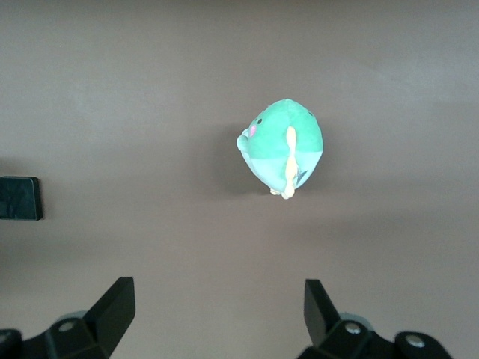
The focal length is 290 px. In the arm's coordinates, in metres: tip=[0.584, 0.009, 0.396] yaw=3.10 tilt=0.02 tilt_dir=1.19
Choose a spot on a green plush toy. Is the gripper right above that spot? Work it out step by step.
Green plush toy: at (280, 146)
Going straight down, the gripper lands at: (234, 184)
Offset right in the image ≈ 0.062 m
Offset up in the image ≈ 0.075 m
Image right, in the arm's axes = (cos(yaw), sin(yaw)) = (cos(3.10), sin(3.10)) = (-0.999, 0.042)
Image up, in the arm's axes = (-sin(yaw), cos(yaw)) = (-0.042, -0.999)
Move = offset right × image right + offset up × image up = 0.062 × (-0.999, 0.042) + 0.075 × (-0.042, -0.999) = (-0.065, -0.072) m
Goal = tip + move = (0.584, 0.009) + (-0.065, -0.072) = (0.519, -0.063) m
Distance to move = √((-0.065)² + (-0.072)²) = 0.097 m
Lined up (within 0.02 m)? 0.097 ≥ 0.02, so no
